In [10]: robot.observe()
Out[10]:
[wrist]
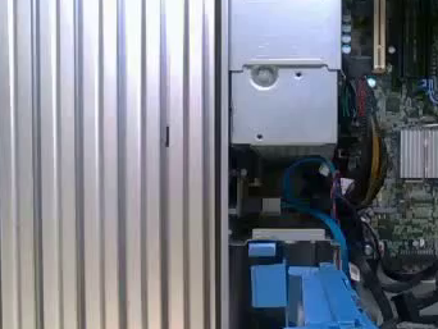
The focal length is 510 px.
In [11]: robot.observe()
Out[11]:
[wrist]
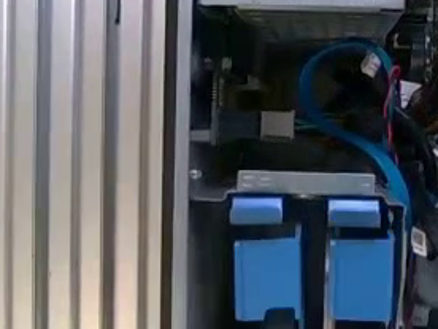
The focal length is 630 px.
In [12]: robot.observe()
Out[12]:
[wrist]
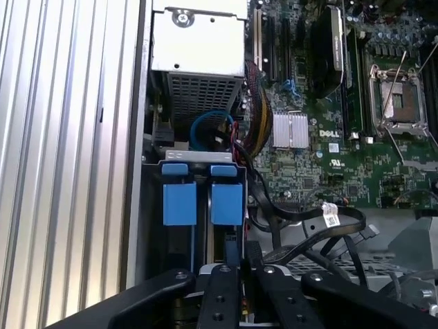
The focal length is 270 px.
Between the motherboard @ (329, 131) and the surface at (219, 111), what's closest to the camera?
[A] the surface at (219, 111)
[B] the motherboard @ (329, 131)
A
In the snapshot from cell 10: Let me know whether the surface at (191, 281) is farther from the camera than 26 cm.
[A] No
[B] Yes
B
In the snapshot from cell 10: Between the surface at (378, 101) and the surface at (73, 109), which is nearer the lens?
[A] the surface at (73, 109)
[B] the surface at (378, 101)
B
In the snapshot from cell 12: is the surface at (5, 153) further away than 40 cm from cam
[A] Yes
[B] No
B
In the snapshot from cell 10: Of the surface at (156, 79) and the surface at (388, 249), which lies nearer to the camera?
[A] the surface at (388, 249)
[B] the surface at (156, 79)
A
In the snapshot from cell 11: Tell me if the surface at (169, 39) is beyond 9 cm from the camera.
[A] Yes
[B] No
A
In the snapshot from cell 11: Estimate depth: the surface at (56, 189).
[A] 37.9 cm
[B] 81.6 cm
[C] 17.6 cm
A
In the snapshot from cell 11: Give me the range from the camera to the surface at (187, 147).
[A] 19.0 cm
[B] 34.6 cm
A
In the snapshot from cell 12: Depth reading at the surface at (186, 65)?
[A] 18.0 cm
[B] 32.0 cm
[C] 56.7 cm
A
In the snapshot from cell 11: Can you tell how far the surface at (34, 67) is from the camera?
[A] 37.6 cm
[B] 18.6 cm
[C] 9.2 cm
A
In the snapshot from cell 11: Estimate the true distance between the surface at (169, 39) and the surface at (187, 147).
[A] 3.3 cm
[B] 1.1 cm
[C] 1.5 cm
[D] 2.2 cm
A
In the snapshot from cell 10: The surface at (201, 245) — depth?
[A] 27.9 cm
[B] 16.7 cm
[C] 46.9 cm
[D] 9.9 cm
C
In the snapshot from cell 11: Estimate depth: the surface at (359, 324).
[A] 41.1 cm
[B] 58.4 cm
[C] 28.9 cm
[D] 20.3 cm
D
